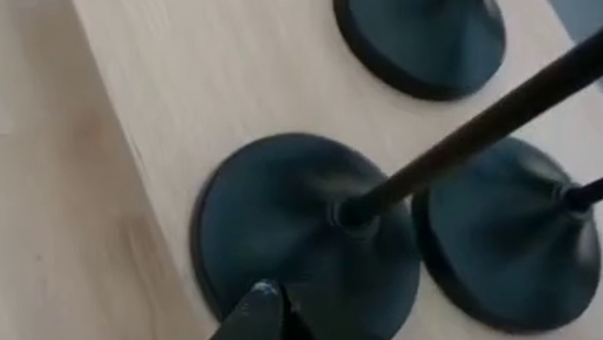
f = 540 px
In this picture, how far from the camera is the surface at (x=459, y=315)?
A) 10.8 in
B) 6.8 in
B) 6.8 in
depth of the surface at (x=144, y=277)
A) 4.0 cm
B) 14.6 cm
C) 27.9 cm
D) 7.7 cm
C) 27.9 cm
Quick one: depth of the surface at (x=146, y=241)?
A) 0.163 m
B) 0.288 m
B) 0.288 m
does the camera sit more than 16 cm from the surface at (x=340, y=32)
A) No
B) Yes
B) Yes
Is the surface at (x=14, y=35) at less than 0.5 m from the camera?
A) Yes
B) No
A) Yes
